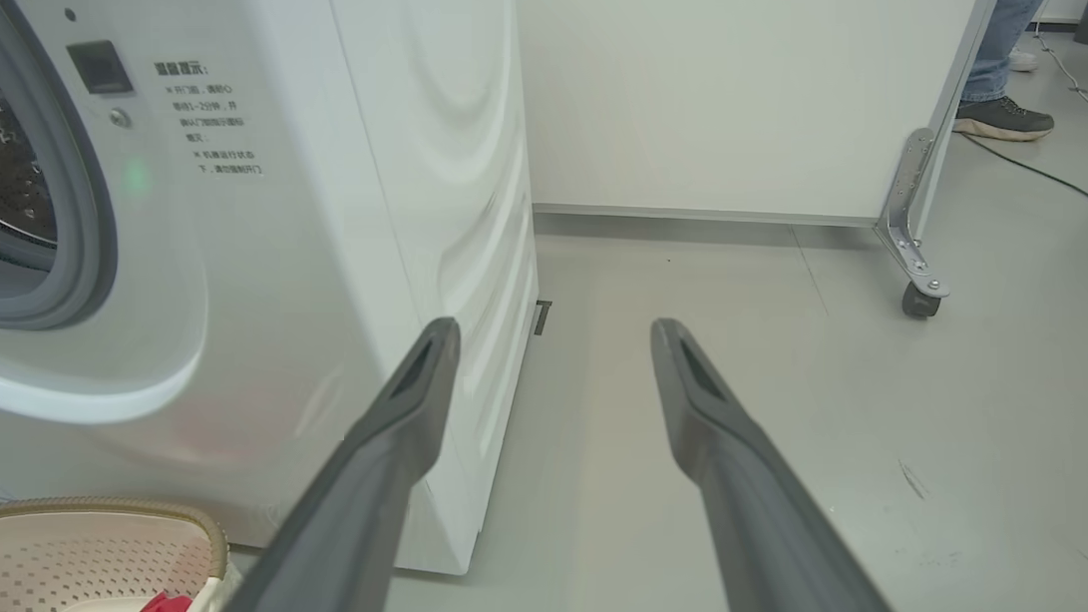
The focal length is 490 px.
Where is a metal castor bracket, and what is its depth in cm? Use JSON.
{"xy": [927, 290], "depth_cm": 68.6}
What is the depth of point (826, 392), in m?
0.63
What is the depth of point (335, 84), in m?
0.21
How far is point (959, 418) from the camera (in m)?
0.58
